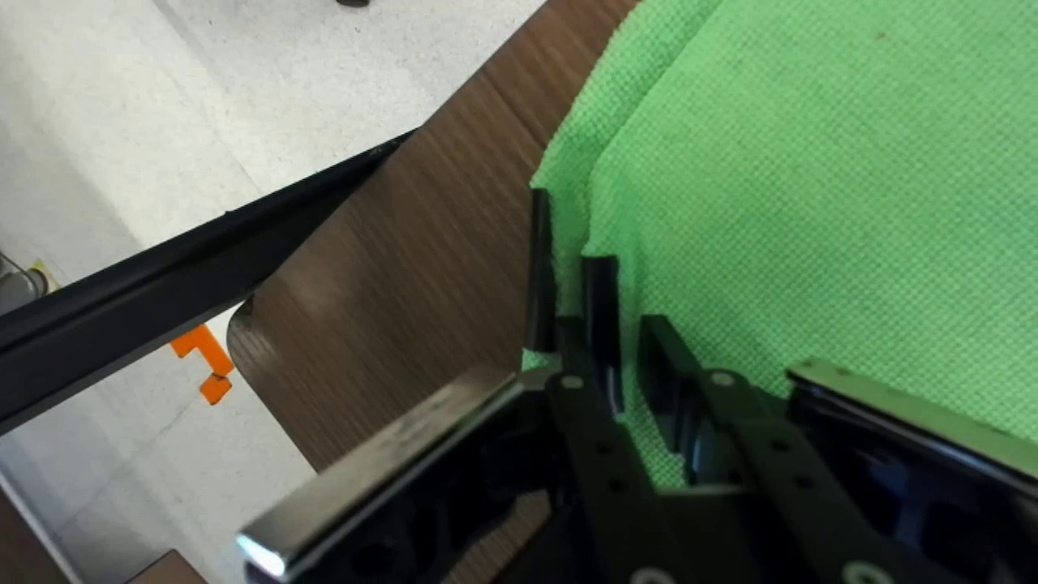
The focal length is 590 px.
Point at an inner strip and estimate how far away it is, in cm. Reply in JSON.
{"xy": [601, 300], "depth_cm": 16.7}
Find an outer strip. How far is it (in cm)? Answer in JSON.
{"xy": [541, 268], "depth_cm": 17.7}
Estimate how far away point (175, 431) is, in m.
1.26
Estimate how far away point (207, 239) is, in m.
0.19
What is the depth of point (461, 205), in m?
0.19
